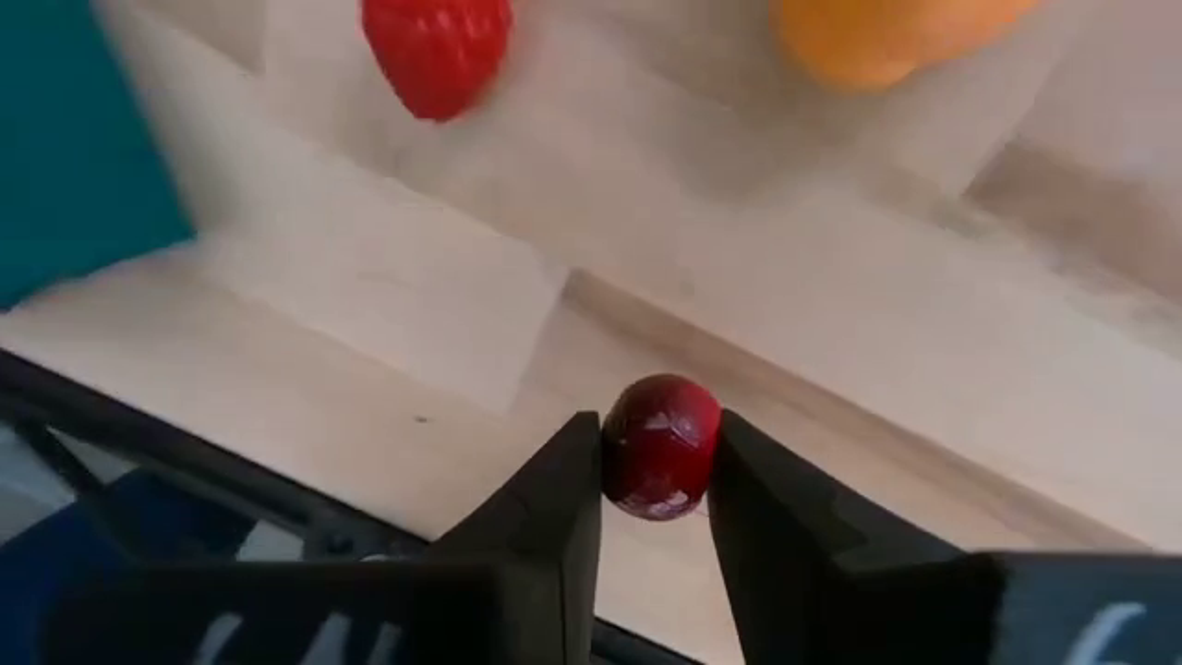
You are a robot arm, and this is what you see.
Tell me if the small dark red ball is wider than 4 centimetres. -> No.
